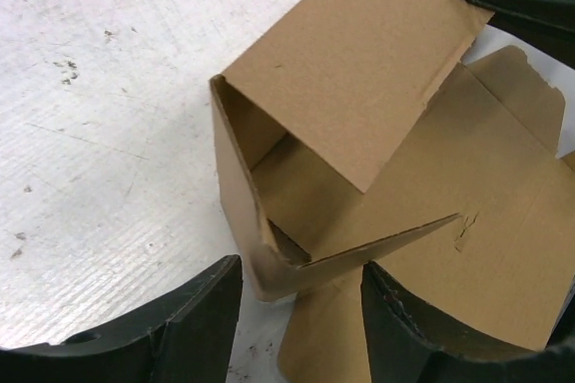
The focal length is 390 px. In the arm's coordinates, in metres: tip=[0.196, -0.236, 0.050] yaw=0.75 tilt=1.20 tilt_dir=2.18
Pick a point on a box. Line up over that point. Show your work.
Box: at (338, 154)
Going straight down, the gripper lands at: (275, 280)
Gap right in the picture ≈ -0.007 m (measured in the arm's xy plane; from this camera angle, the point appears right of the landing spot)
Gap up in the picture ≈ 0.020 m
Picture right, in the arm's axes = (cos(yaw), sin(yaw)) = (cos(0.75), sin(0.75)) = (0.732, 0.682)
Picture up, in the arm's axes = (-sin(yaw), cos(yaw)) = (-0.682, 0.732)
Move = gap right * picture right + gap up * picture up = -0.007 * (0.732, 0.682) + 0.020 * (-0.682, 0.732) = (-0.019, 0.010) m
Target = tip + move = (0.196, -0.236) + (-0.019, 0.010) = (0.177, -0.226) m
Distance to move = sqrt((-0.019)^2 + 0.010^2) = 0.021 m
Lined up before the move (within 0.02 m)? 0.021 >= 0.02, so no
